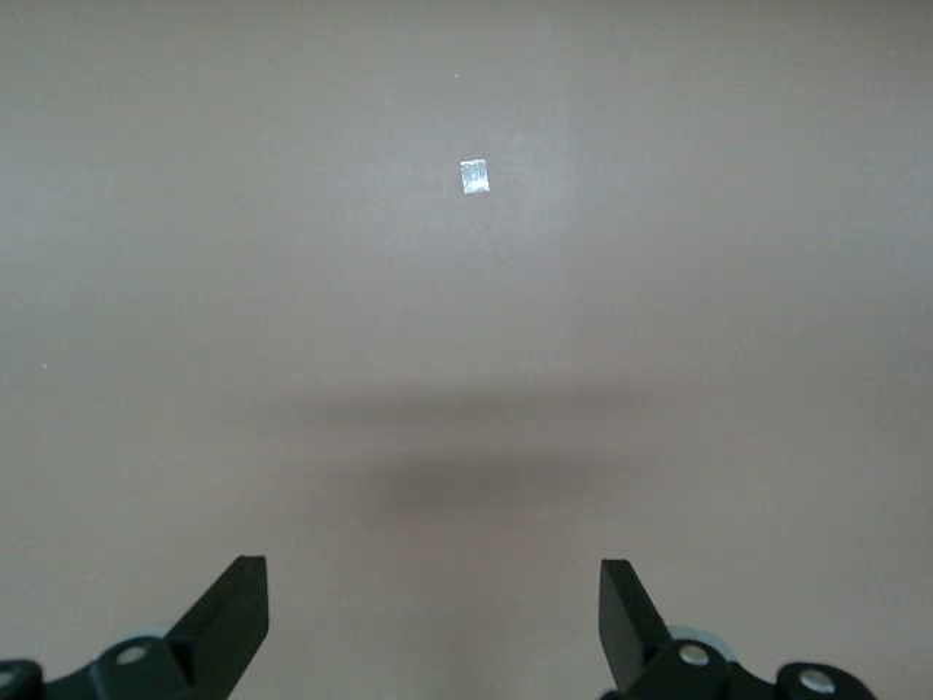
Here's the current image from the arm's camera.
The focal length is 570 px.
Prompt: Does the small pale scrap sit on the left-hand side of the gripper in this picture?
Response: nope

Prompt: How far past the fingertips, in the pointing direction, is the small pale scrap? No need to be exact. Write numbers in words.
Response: thirty-eight centimetres

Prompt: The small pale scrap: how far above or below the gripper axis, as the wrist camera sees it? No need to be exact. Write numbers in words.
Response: twenty centimetres up

